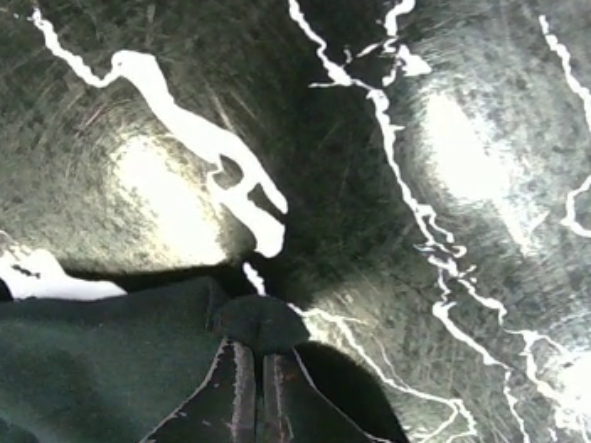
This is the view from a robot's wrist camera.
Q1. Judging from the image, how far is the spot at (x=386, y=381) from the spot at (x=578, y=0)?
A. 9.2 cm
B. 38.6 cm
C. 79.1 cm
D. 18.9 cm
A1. A. 9.2 cm

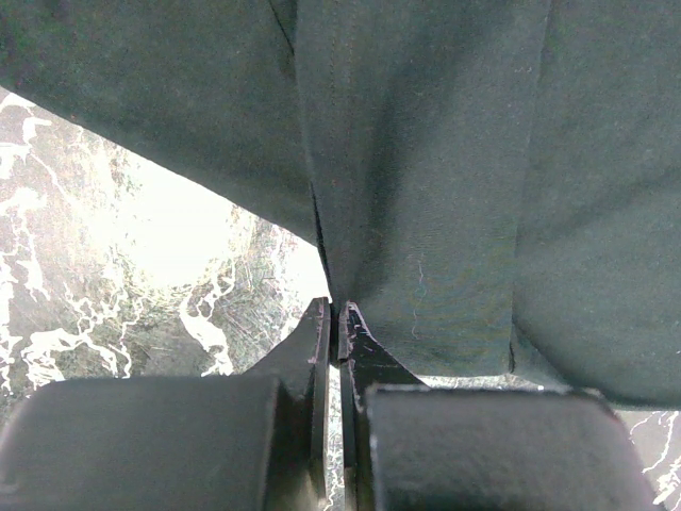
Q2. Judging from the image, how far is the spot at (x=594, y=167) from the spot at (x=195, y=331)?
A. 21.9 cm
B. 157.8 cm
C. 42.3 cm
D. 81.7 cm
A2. A. 21.9 cm

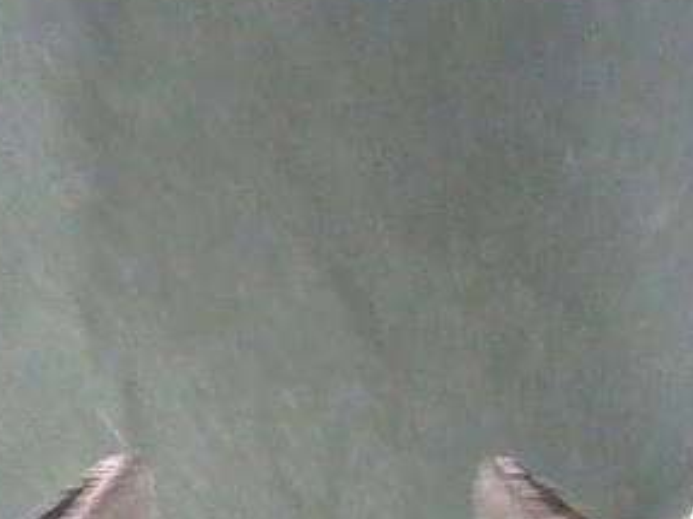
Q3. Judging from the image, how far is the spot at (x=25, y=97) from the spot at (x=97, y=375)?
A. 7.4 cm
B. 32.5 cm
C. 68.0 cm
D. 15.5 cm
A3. A. 7.4 cm

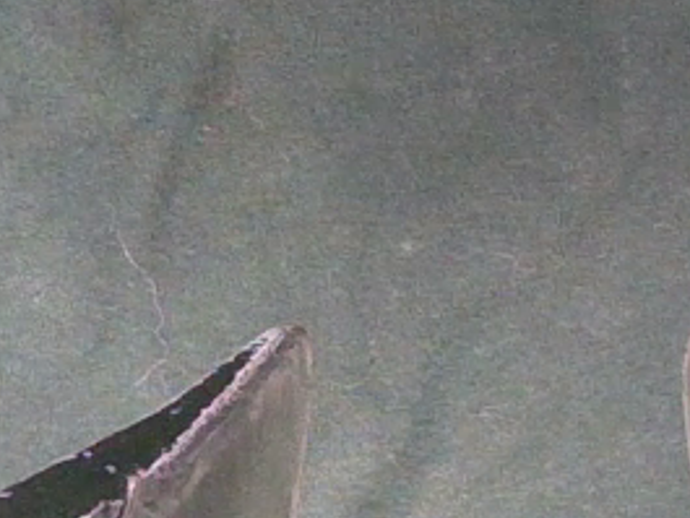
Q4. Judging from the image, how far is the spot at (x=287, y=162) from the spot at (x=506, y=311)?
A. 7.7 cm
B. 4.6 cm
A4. B. 4.6 cm

